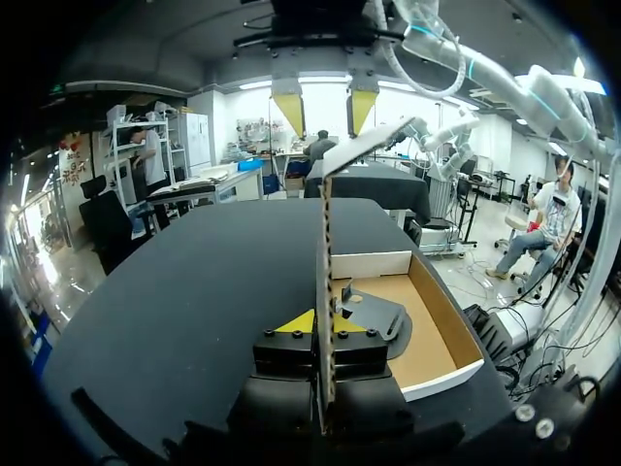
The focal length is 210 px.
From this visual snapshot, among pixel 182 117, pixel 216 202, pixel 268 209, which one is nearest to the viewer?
pixel 268 209

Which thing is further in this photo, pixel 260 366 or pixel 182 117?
pixel 182 117

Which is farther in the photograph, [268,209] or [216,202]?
[216,202]

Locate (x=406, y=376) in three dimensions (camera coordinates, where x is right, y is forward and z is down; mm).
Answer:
(85, 155, 134)

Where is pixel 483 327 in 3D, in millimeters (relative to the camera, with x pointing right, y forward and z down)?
(841, 723, 449)

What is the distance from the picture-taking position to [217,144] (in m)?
3.747

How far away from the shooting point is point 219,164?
3.945 meters

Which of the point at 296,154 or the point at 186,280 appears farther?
the point at 296,154

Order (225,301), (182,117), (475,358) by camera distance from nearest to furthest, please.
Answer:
(475,358)
(225,301)
(182,117)

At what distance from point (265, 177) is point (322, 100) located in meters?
2.123

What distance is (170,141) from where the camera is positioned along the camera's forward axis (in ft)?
8.391

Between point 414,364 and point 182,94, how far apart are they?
511.7 cm

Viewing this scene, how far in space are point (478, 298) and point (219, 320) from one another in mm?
1664

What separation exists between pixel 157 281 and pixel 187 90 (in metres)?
4.822

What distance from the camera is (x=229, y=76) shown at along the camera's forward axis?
303.7 centimetres

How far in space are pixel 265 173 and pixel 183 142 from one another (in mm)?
1952

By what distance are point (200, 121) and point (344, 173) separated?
3.674 metres

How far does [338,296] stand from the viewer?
267mm

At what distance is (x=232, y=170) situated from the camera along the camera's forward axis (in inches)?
65.41

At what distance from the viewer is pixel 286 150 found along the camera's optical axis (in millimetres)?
4277

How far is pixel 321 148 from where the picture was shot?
3530mm

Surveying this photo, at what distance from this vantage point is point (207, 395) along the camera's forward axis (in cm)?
13.2

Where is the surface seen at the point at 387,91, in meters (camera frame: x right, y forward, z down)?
(1.496, 3.450, -3.268)
